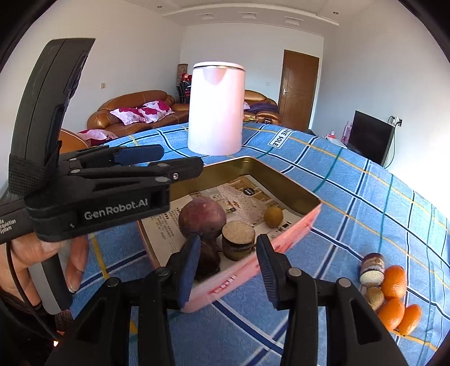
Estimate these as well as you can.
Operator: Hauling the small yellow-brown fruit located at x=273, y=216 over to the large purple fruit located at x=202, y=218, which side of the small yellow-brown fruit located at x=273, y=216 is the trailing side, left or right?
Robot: Right
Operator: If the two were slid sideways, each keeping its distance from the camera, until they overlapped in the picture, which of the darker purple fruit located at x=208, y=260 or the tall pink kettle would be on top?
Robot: The darker purple fruit
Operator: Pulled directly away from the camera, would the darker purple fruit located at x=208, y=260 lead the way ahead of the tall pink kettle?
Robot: No
